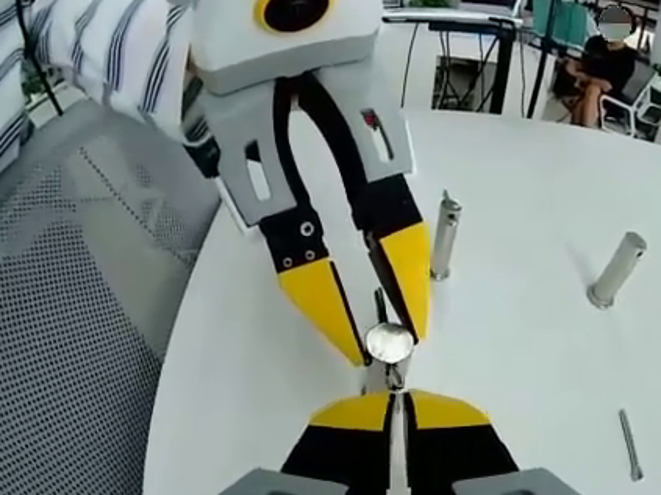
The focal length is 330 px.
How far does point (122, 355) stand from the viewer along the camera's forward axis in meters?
0.21

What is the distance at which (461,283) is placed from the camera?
229 mm

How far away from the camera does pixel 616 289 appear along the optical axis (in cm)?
17.7

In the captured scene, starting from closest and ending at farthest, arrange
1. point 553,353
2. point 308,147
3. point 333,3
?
point 333,3 → point 553,353 → point 308,147

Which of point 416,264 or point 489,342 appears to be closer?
point 416,264

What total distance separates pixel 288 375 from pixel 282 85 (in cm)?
15.8

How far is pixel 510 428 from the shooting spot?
14.5cm

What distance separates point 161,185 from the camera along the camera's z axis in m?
0.28

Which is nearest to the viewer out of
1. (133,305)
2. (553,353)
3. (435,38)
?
(553,353)

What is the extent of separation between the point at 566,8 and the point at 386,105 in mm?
1832

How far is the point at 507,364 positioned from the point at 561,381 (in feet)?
0.13

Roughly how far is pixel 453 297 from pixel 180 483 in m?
0.22

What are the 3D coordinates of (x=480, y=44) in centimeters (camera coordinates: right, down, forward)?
(82.6, -119.9, 151.4)

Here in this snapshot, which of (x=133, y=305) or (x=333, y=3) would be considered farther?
(x=133, y=305)

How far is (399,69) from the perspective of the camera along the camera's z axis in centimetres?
173.0

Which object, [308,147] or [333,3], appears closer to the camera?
[333,3]

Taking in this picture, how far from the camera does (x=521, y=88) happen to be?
5.325ft

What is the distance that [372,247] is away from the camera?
134mm

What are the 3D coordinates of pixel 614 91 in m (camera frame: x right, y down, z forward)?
(1.696, -0.989, 1.287)

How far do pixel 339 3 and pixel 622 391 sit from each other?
0.885 feet

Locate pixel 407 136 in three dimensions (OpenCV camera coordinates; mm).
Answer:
(32, -48, 134)

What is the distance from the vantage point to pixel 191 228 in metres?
0.30

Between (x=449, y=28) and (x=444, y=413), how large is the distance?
0.73m
